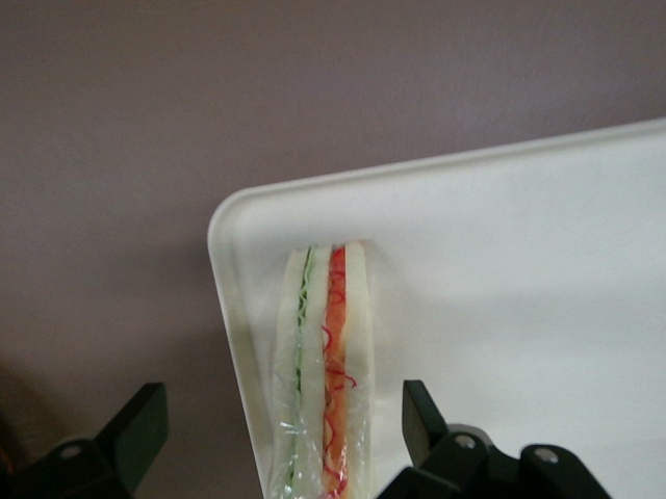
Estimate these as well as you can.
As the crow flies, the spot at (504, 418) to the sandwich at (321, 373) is 14.3 centimetres.
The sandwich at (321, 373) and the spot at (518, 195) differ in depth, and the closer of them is the sandwich at (321, 373).
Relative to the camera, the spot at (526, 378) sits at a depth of 25.1 centimetres.
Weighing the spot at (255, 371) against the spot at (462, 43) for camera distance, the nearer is the spot at (462, 43).
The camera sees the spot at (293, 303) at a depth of 21.1 centimetres.
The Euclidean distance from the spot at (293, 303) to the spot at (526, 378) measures 15.6 centimetres.
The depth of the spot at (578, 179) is 22.5 centimetres.
